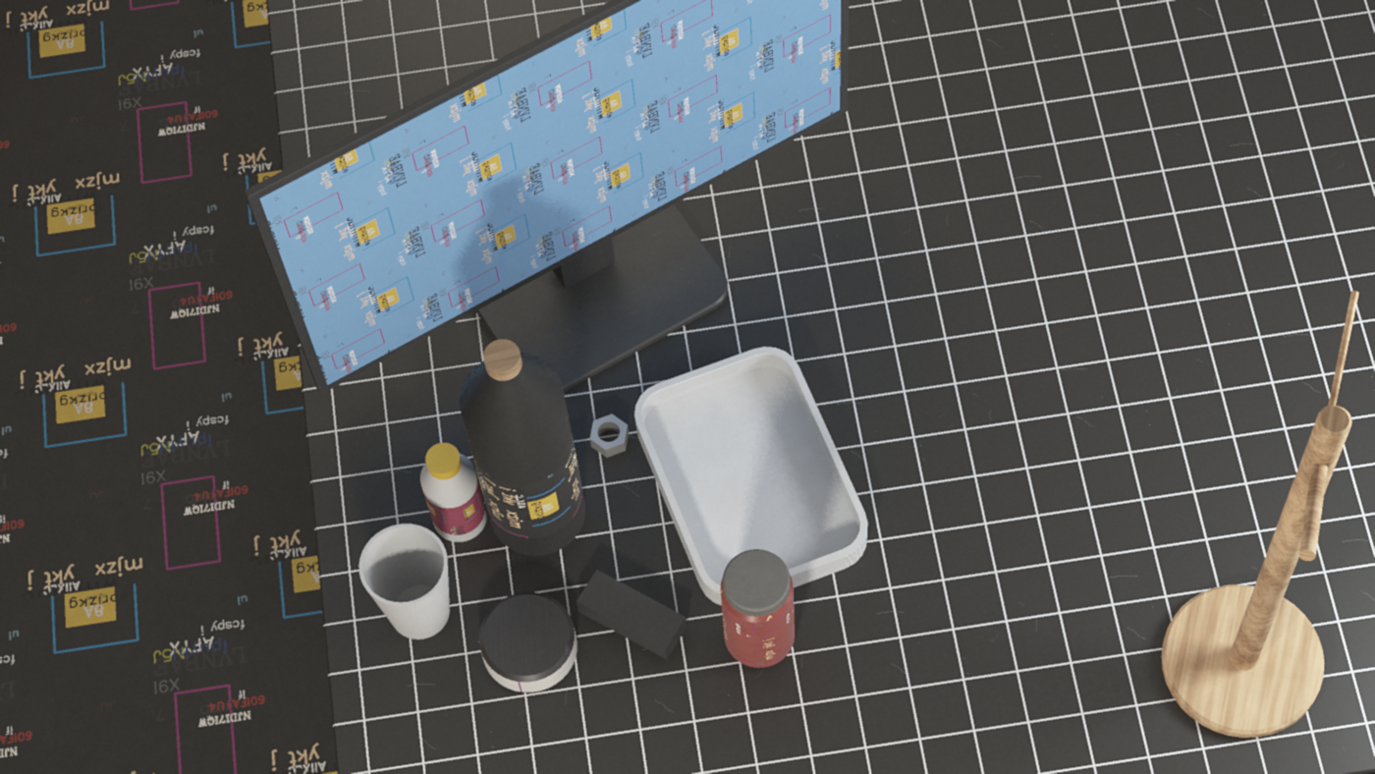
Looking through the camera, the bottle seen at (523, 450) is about 2.26 m away.
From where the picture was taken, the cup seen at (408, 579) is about 2.43 m away.
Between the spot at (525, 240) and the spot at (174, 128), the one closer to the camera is the spot at (525, 240).
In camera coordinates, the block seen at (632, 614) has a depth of 2.40 m.
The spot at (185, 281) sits 3.59 m from the camera.
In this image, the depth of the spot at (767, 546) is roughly 2.45 m.
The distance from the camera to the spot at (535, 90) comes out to 2.25 m.
